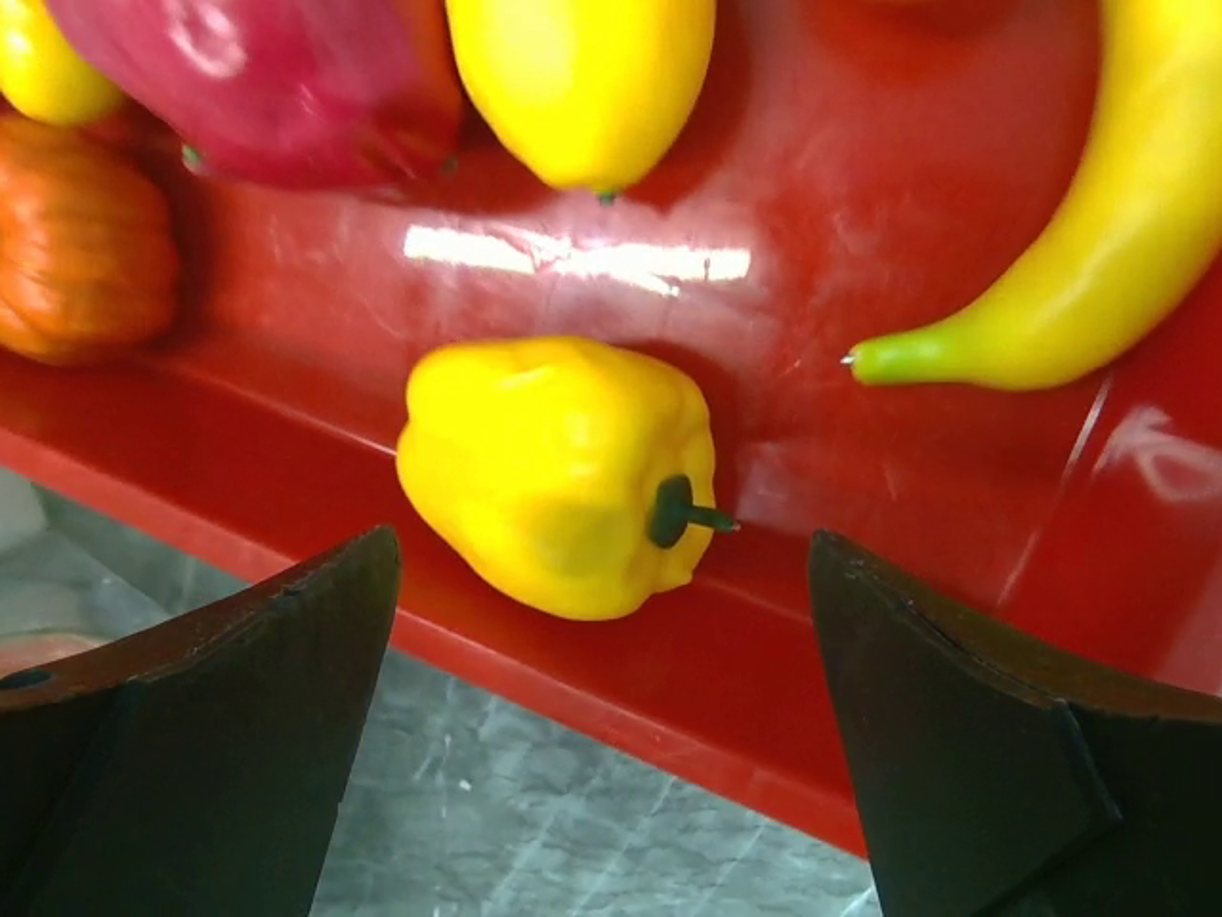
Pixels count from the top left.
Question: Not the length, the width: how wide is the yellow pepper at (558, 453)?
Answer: 8.5 centimeters.

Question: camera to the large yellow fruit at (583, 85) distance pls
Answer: 17.2 centimeters.

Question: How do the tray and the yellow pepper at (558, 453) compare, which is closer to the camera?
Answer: The yellow pepper.

